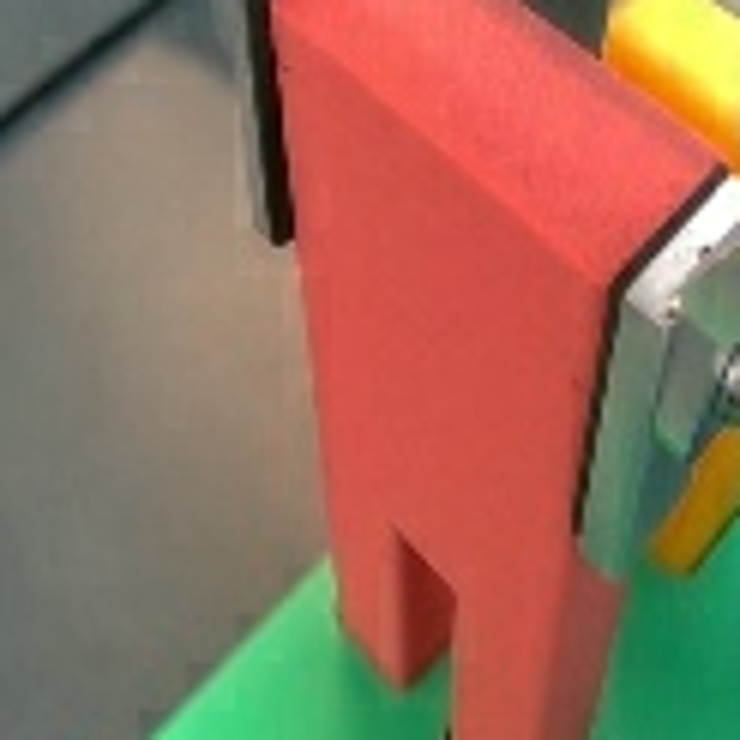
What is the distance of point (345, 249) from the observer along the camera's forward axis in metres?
0.150

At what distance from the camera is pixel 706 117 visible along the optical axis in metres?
0.175

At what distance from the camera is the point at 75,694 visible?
0.280m

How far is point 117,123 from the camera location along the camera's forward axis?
40.7cm

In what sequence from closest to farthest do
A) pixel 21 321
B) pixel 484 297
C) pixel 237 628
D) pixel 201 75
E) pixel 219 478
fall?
1. pixel 484 297
2. pixel 237 628
3. pixel 219 478
4. pixel 21 321
5. pixel 201 75

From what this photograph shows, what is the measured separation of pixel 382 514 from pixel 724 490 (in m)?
0.092

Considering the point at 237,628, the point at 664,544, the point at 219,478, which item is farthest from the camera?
the point at 219,478

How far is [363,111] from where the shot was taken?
0.430 ft

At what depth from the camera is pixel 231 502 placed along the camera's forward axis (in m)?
0.313

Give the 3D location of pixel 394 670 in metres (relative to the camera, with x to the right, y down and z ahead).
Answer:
(0.006, 0.054, 0.220)

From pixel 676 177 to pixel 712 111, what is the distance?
0.220 feet

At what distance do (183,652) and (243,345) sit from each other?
9.4 cm

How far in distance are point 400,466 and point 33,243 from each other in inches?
9.85

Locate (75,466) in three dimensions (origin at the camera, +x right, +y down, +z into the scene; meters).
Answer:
(-0.100, 0.025, 0.322)

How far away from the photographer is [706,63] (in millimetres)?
176

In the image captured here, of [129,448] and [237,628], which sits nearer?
[237,628]

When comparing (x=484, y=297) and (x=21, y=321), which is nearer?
(x=484, y=297)

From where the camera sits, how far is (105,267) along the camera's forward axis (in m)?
0.366

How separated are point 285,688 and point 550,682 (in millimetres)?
84

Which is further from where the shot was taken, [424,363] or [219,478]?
[219,478]

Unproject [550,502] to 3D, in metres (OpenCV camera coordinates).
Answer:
(0.026, 0.014, 0.134)

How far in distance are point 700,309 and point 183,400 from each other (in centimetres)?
25.5

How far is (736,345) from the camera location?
0.100m
